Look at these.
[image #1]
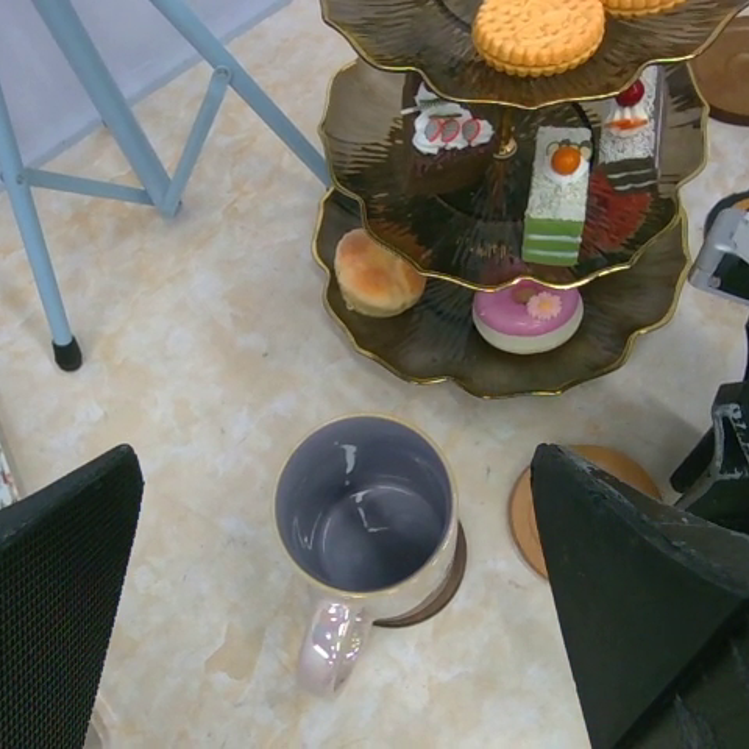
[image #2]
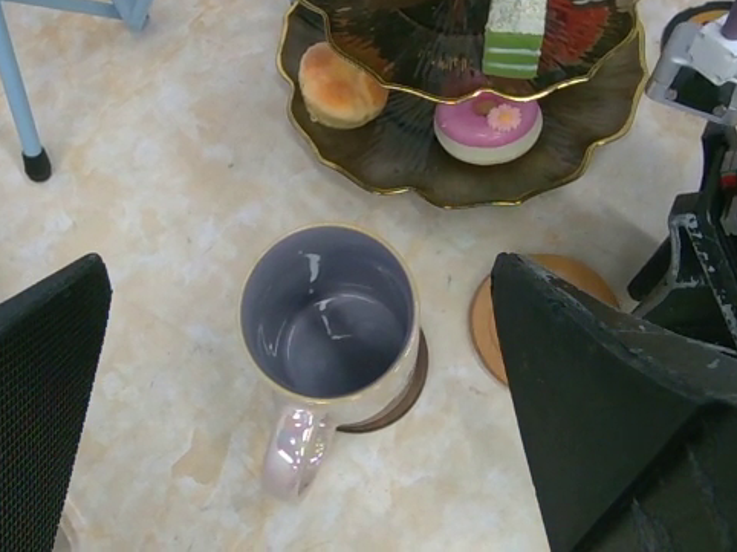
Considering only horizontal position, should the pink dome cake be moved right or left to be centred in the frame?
left
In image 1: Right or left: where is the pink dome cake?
right
